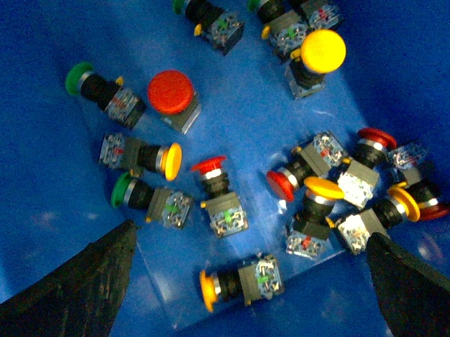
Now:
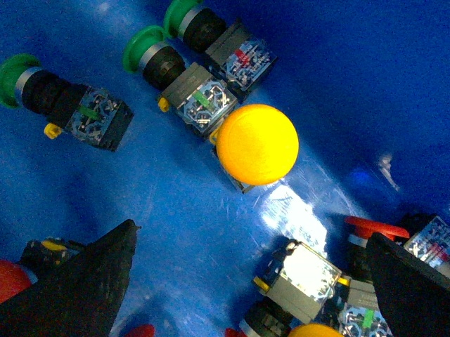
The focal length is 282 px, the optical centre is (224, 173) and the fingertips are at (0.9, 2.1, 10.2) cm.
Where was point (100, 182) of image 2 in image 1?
[210, 71]
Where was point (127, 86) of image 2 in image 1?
[243, 18]
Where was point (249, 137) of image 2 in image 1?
[318, 45]
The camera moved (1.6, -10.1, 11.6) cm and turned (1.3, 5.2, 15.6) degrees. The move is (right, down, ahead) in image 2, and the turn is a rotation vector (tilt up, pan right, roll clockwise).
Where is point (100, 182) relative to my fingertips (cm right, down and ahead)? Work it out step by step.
In image 1: (210, 71)
Lens distortion: small
Corrected for the turn = (210, 71) rotated by (-1.3, -5.2, -15.6) degrees = (158, 88)
Parallax in y = 88 − 182 = -94 px
Pixels from centre = 88 − 173 = -85 px
Depth = (focal length × move down − pixels from centre × move ahead) / parallax = (282 × (-10.1) − (-85) × 11.6) / (-94) = (-2848.2 − (-986)) / (-94) = -1862.2 / (-94) = 19.8 cm
Right of the camera = (x − centre x) × depth / focal length = (100 − 224) × 19.8 / 282 = -8.7 cm
Down from the camera = (y − centre y) × depth / focal length = (182 − 173) × 19.8 / 282 = 0.6 cm
From the fingertips = (right, down, depth) − fingertips = (-8.7, 0.6, 19.8) − (0.9, 2.1, 10.2) = (-9.6, -1.5, 9.6) cm
Between the fingers? no
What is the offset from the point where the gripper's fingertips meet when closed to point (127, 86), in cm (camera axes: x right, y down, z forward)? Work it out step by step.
In image 1: (243, 18)
Lens distortion: small
Corrected for the turn = (243, 18) rotated by (-1.3, -5.2, -15.6) degrees = (176, 30)
Parallax in y = 30 − 86 = -56 px
Pixels from centre = 30 − 173 = -143 px
Depth = (focal length × move down − pixels from centre × move ahead) / parallax = (282 × (-10.1) − (-143) × 11.6) / (-56) = (-2848.2 − (-1658.8)) / (-56) = -1189.4 / (-56) = 21.2 cm
Right of the camera = (x − centre x) × depth / focal length = (127 − 224) × 21.2 / 282 = -7.3 cm
Down from the camera = (y − centre y) × depth / focal length = (86 − 173) × 21.2 / 282 = -6.5 cm
From the fingertips = (right, down, depth) − fingertips = (-7.3, -6.5, 21.2) − (0.9, 2.1, 10.2) = (-8.2, -8.6, 11.0) cm
Between the fingers? no
